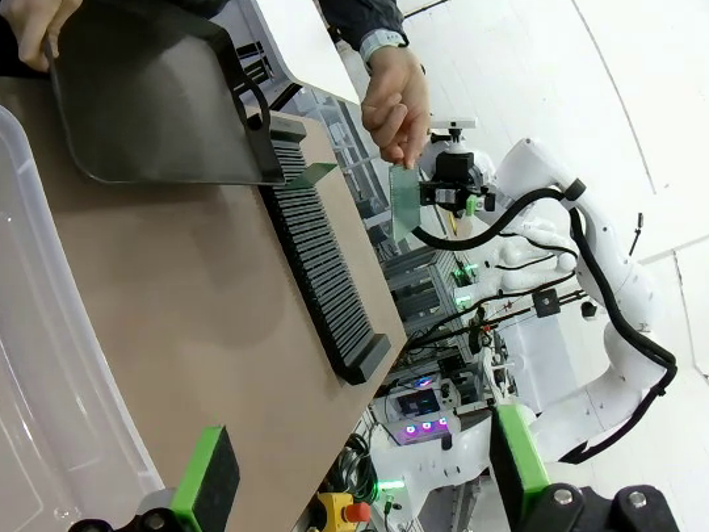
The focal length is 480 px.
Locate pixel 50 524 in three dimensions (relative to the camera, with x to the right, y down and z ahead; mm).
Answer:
(-233, 194, 272)

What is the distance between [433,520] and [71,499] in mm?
1369

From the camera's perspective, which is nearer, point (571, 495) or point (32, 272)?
point (571, 495)

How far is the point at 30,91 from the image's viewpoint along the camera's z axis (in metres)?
0.38

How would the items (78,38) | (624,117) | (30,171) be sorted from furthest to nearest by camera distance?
1. (624,117)
2. (78,38)
3. (30,171)

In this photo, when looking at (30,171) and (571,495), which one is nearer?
(571,495)

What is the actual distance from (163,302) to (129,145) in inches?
7.07

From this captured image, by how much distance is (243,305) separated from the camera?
61.6cm

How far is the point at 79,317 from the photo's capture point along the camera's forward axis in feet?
0.89

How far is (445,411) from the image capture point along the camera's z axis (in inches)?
116.36

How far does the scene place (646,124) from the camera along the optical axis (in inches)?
120.48

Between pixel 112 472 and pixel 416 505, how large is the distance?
867 mm

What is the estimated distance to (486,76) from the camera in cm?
334.8

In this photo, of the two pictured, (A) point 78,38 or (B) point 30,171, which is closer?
(B) point 30,171

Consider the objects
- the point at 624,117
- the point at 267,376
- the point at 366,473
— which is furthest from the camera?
the point at 624,117

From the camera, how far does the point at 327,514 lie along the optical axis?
77.0 centimetres

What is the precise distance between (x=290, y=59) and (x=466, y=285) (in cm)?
234.8

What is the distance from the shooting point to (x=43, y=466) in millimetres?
290

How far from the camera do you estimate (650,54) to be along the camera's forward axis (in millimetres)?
2926

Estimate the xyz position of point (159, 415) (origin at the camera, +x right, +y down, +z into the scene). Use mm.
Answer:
(-190, 144, 421)

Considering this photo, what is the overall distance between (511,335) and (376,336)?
7.251 feet

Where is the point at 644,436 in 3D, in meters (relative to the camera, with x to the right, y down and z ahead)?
(2.039, 1.165, 2.755)

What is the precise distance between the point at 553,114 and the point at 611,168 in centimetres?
60.2
